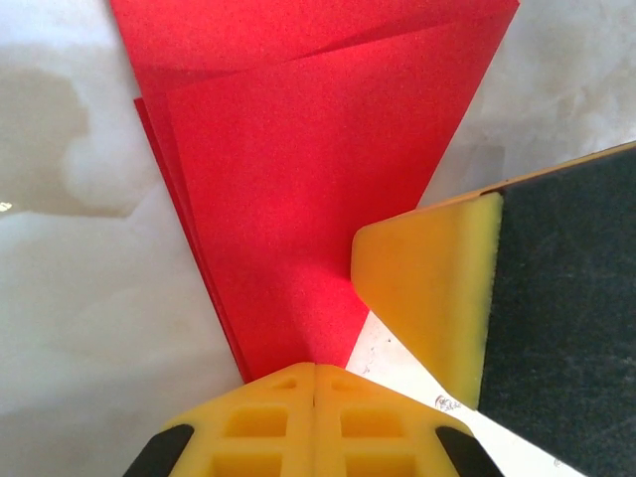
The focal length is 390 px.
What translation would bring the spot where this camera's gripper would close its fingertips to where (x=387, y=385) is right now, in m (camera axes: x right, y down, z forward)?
(0.020, 0.005, 0.013)

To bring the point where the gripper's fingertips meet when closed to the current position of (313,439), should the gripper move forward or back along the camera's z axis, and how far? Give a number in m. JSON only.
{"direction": "back", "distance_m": 0.033}

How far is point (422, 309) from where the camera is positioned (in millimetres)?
65

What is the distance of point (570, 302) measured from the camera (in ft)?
0.161

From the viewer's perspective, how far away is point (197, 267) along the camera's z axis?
0.258 feet

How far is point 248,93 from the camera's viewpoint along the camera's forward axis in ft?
0.255

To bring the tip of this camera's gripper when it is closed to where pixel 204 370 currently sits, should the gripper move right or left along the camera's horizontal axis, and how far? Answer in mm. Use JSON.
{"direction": "left", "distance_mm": 24}

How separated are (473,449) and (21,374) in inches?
2.99

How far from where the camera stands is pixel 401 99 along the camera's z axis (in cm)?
9.4

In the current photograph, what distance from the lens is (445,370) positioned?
0.060 meters

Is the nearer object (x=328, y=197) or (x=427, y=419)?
(x=427, y=419)

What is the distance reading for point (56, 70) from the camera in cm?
6.3

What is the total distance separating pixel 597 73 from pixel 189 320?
14.9 centimetres

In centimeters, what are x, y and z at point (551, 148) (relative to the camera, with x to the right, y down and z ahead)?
(7.7, -3.0, 12.4)

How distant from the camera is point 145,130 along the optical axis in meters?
0.070

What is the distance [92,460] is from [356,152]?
0.275 feet

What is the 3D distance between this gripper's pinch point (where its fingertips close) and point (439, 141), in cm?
6.9

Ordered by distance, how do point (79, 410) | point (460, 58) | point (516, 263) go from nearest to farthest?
point (516, 263), point (79, 410), point (460, 58)

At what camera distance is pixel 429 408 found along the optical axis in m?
0.070

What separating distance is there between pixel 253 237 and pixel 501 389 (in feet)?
0.172

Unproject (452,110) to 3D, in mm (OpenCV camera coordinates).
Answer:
(37, -34, 102)

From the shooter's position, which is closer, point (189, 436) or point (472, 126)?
point (189, 436)

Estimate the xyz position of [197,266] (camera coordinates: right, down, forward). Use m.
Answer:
(-0.023, 0.005, 0.079)

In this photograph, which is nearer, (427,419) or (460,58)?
(427,419)

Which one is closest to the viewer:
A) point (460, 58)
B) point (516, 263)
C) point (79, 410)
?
point (516, 263)

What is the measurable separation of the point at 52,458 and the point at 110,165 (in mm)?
55

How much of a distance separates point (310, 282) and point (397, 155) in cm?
3.8
